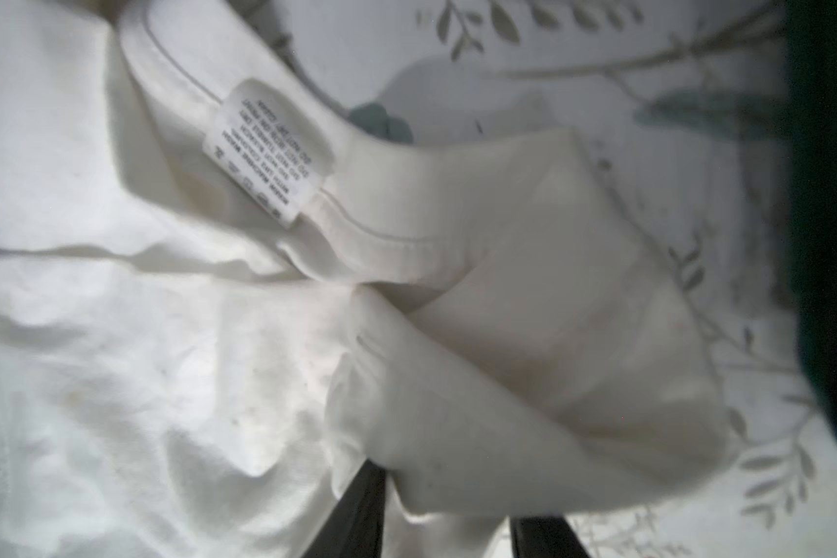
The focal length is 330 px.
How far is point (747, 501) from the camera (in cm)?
8.1
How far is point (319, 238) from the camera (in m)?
0.089
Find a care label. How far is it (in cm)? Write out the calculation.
Pixel: (260, 145)
Edge pixels: (237, 183), (301, 116)
Span in the image = sqrt((301 - 237)^2 + (183 - 116)^2) = 93 px
True span: about 2.3 cm
Distance = focal length * true span / span in the image = 330 * 2.3 / 93 = 8.2 cm
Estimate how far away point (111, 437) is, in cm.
11.7
